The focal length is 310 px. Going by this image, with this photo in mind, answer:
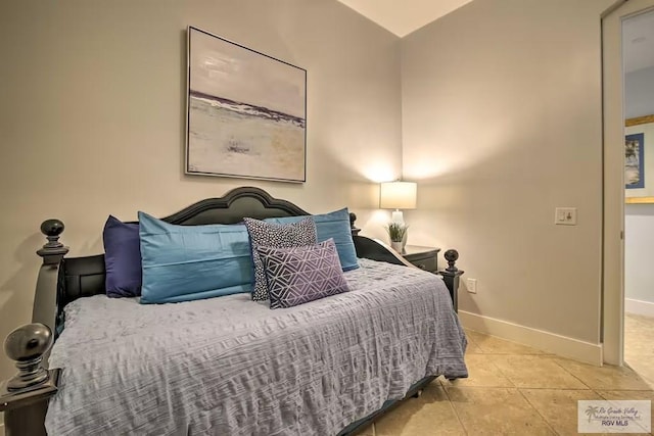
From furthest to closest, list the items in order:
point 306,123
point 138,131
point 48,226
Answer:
point 306,123, point 138,131, point 48,226

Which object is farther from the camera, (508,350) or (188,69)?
(508,350)

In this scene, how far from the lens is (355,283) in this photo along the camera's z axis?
1.65 m

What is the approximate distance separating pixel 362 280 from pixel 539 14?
2.46 m

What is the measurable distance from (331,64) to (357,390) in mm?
2493

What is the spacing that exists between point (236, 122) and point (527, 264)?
2.44 meters

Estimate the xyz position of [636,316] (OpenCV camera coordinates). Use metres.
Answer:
(3.09, 0.98, 3.06)

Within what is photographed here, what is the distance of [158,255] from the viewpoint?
1.41 metres

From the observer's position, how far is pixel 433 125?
3014 mm

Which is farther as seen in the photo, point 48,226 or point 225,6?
point 225,6

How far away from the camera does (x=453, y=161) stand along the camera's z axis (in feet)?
9.38

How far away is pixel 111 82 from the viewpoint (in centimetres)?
164

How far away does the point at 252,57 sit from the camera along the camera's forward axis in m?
2.12

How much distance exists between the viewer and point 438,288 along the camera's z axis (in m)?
1.73

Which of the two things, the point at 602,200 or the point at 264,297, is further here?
the point at 602,200

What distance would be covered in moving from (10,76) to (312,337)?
70.5 inches

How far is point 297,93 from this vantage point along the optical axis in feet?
7.84

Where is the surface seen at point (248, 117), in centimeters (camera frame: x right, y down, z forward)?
(-54, -69, 210)

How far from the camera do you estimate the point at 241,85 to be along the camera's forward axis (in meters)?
2.07

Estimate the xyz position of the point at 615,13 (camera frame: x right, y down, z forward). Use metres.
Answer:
(1.92, -1.36, 2.04)

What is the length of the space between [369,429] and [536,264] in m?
1.81

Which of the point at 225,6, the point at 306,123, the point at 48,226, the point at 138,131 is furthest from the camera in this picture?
the point at 306,123

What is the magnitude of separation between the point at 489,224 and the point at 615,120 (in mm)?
1051
